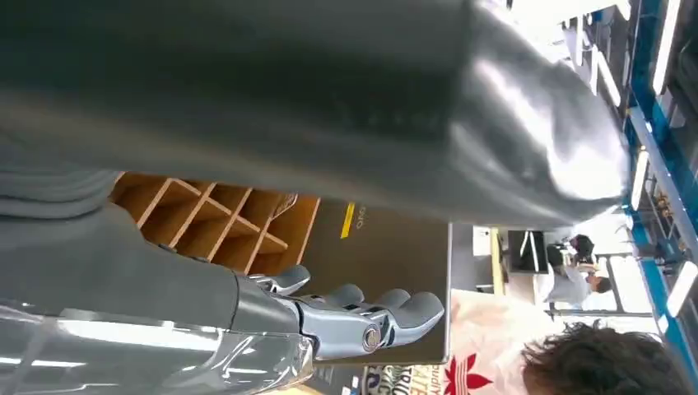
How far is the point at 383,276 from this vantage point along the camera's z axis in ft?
1.117

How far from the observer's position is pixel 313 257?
1.455 ft

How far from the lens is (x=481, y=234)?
287.4 cm

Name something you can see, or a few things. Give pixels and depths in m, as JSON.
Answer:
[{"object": "box", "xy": [216, 220], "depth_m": 0.285}]

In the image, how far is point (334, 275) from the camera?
396 mm

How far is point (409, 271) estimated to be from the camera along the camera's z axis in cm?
32.0

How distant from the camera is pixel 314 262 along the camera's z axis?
43.6 centimetres

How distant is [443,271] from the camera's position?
0.959 feet

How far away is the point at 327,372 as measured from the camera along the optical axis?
494 mm
